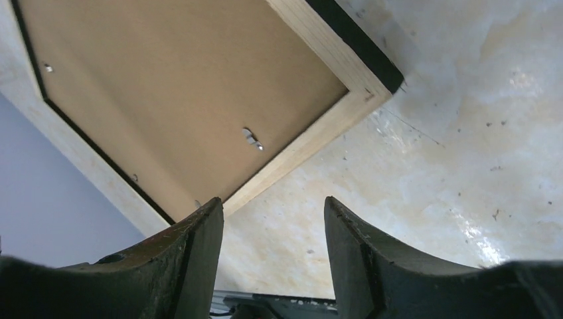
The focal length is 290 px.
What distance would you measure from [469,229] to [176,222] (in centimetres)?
41.3

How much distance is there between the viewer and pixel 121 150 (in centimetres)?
41.1

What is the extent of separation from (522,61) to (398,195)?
0.334 ft

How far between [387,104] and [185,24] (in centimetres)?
14.5

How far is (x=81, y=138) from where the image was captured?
0.46 meters

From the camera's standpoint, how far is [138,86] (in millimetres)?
278

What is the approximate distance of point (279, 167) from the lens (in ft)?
0.70

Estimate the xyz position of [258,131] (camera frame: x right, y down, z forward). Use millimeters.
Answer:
(-18, -23, 221)

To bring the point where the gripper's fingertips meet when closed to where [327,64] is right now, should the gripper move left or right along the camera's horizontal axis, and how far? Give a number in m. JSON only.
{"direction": "right", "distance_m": 0.027}

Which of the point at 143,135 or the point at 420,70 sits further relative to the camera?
the point at 143,135

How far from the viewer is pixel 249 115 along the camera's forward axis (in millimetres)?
217

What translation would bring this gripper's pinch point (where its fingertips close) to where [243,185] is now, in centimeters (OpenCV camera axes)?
(-3.1, 0.2, 11.8)

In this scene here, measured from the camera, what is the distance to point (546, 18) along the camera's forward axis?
104mm

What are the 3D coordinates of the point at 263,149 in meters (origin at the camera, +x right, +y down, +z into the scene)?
(-0.015, -0.009, 0.229)

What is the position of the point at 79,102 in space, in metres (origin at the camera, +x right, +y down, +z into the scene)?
(-0.277, -0.081, 0.389)

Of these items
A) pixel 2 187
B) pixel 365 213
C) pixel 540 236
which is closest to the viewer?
pixel 540 236

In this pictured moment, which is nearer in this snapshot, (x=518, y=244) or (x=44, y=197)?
(x=518, y=244)

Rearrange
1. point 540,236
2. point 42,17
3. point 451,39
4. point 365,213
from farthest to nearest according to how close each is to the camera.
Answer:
point 42,17 → point 365,213 → point 540,236 → point 451,39

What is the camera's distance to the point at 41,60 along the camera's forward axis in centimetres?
37.5

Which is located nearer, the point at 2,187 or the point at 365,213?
the point at 365,213

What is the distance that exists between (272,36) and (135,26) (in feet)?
0.43

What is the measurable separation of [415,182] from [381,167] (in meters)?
0.02

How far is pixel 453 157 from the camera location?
15.5 centimetres

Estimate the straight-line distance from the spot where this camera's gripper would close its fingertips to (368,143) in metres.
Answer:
0.07

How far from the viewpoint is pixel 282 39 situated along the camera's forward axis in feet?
0.53

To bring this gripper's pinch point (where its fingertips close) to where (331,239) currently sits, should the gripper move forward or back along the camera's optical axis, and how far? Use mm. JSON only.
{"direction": "back", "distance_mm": 24}

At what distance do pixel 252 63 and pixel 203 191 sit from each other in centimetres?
19.5
